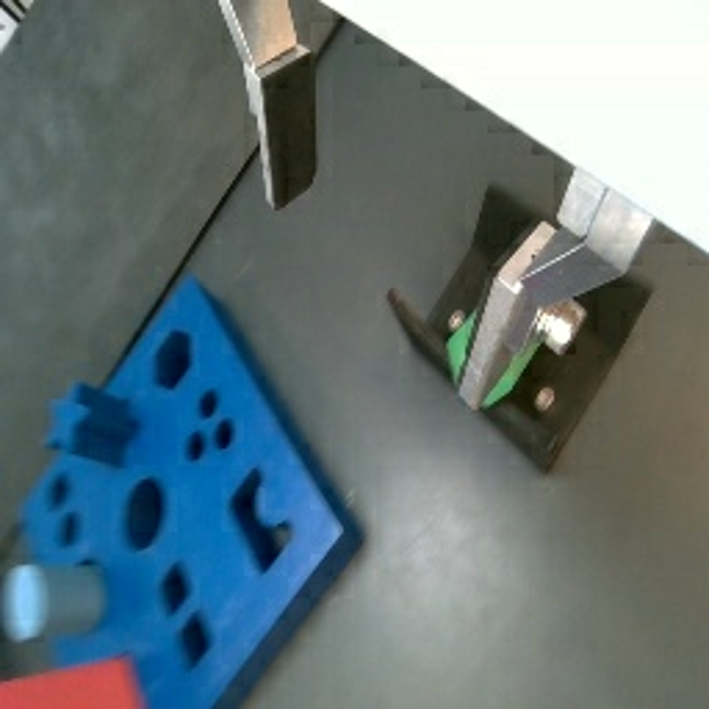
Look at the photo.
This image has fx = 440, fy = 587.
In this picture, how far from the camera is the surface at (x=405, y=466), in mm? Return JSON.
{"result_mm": 327}
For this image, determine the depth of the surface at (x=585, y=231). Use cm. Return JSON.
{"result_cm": 9.5}
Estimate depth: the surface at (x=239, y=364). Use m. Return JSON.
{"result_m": 0.346}
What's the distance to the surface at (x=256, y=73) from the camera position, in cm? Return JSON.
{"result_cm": 12.6}
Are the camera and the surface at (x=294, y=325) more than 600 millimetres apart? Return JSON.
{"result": false}
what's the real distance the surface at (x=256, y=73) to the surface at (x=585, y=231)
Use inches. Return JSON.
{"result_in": 3.7}
